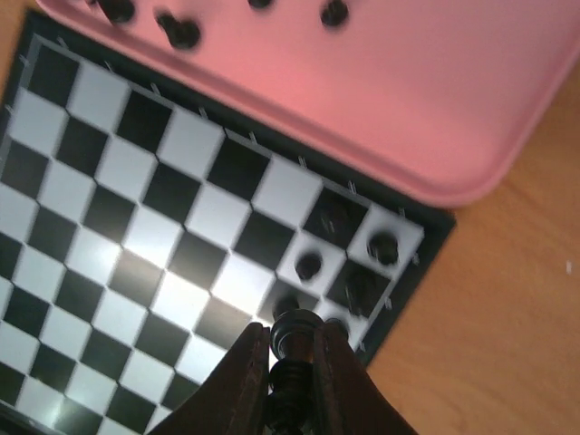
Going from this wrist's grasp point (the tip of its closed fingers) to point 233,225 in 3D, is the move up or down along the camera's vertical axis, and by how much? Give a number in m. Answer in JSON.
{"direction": "up", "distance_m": 0.029}

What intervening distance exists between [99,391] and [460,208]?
275 millimetres

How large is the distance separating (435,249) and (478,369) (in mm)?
95

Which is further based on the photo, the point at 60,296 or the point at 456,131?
the point at 60,296

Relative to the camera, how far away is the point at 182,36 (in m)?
0.203

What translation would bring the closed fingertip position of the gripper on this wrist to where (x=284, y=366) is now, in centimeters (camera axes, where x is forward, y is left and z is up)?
(-0.1, 0.3, -0.6)

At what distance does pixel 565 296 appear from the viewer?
0.708 feet

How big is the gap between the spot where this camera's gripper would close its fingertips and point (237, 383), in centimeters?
3.6

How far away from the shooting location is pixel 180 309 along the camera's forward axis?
23.0 centimetres

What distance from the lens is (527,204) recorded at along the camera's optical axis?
209 mm

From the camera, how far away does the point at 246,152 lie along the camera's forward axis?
0.681 feet

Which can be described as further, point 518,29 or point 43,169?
point 43,169

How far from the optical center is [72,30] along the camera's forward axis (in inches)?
8.18

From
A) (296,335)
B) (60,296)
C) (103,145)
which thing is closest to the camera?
(296,335)

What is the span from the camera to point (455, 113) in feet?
0.662

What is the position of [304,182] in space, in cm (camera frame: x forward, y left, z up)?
(20.7, -0.8, 2.0)

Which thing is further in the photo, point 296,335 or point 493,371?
point 493,371

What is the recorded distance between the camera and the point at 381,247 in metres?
0.199

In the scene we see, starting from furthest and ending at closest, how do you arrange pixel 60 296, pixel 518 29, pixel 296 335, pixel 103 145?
pixel 60 296 > pixel 103 145 > pixel 518 29 > pixel 296 335

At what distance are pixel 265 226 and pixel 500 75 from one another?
15.8 centimetres

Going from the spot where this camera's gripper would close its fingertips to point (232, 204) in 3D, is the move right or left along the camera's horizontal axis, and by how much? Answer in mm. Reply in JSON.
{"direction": "left", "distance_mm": 36}

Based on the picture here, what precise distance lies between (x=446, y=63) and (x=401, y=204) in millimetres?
83

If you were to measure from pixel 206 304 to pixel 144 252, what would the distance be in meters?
0.051

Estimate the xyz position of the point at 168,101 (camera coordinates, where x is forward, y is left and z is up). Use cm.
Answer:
(20.8, 7.2, 6.8)

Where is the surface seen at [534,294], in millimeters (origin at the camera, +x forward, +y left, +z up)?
(218, -151, -48)

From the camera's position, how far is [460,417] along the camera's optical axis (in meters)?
0.239

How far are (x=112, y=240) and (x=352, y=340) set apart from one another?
16.5 cm
